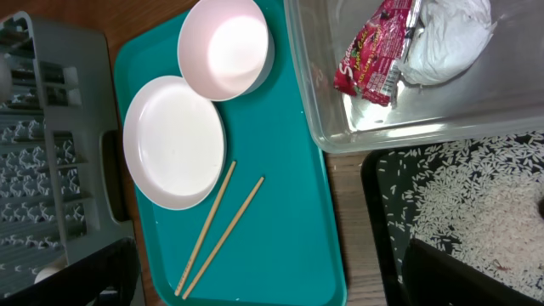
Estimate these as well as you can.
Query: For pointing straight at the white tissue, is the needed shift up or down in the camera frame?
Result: Up.
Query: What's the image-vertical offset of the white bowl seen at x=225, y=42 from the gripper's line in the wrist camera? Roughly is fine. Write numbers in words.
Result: Up: two inches.
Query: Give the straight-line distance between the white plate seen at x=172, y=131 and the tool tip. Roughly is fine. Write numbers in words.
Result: Fourteen inches.
